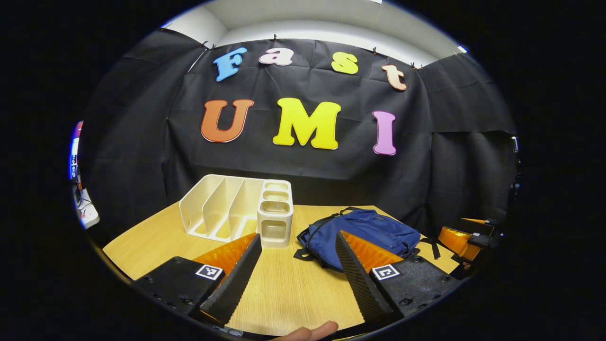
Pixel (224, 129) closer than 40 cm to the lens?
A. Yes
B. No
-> B
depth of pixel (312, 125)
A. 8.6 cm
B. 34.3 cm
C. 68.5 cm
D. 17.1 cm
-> C
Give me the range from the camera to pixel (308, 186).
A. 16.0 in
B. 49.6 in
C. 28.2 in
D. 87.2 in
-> C
